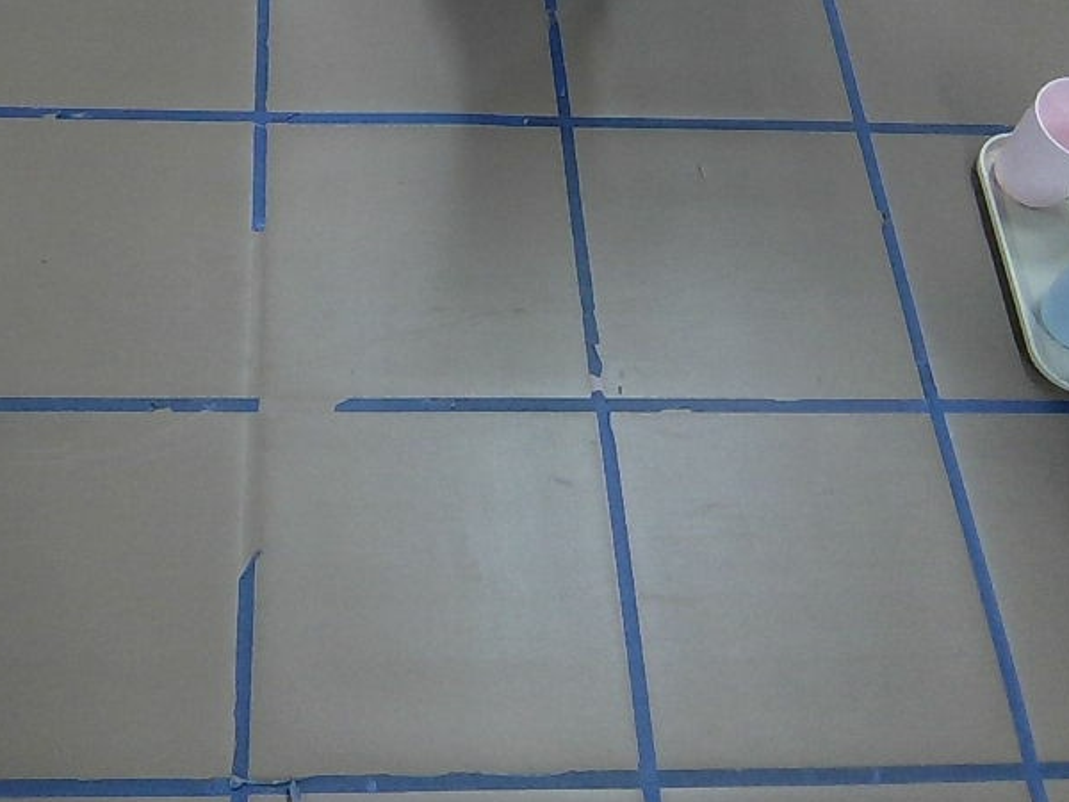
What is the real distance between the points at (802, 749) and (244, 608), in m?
0.35
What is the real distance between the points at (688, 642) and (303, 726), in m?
0.25
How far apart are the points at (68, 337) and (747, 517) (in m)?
0.48
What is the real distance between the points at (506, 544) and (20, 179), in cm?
44.5
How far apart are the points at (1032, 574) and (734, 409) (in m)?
0.21
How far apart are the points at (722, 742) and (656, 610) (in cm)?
8.5
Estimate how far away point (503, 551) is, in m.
0.81
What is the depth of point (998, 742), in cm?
76.7
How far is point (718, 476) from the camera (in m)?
0.84
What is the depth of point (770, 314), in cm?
90.5
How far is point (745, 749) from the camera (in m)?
0.76
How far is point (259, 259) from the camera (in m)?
0.91
